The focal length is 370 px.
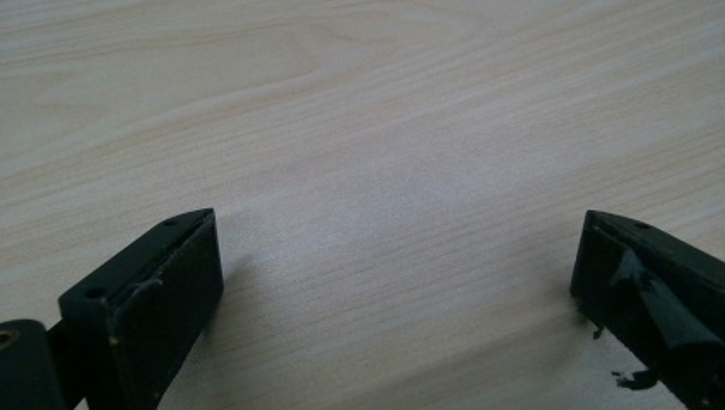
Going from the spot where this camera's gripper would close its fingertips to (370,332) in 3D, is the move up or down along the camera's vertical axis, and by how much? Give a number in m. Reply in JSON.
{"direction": "down", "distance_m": 0.026}

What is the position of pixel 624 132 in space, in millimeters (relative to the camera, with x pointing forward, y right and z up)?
(119, 85, 24)

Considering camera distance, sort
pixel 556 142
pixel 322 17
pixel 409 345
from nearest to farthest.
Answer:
pixel 409 345, pixel 556 142, pixel 322 17

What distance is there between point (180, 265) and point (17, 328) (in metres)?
0.024

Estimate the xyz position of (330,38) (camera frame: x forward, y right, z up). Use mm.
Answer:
(142, -12, 64)

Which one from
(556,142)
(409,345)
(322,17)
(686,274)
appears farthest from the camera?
(322,17)

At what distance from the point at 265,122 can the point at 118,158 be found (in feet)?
0.164

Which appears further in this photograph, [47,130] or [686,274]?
[47,130]

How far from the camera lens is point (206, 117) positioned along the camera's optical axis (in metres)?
0.129

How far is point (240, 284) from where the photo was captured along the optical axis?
0.344 ft

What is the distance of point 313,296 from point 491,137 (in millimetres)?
76

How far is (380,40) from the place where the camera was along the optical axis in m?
0.141

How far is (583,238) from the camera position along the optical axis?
0.082 metres

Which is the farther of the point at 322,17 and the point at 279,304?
the point at 322,17

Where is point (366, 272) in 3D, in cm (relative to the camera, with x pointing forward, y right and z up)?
(10.5, 0.1, -1.9)

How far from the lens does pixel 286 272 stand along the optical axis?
106 mm

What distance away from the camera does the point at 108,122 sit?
12.9 cm

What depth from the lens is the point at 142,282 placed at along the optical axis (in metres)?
0.063

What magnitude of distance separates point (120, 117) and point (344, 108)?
79 mm

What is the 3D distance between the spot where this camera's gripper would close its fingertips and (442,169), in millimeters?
25

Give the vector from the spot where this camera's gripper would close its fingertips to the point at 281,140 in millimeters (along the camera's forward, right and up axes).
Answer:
(10, -37, 29)

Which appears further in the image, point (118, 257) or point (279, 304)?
point (279, 304)

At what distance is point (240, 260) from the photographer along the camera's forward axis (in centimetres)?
10.8

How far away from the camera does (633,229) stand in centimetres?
7.4

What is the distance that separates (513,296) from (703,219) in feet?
0.198

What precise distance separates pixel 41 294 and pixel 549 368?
0.461 feet

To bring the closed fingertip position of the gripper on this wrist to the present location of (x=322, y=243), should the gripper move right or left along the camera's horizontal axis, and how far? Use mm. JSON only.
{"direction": "left", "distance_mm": 21}
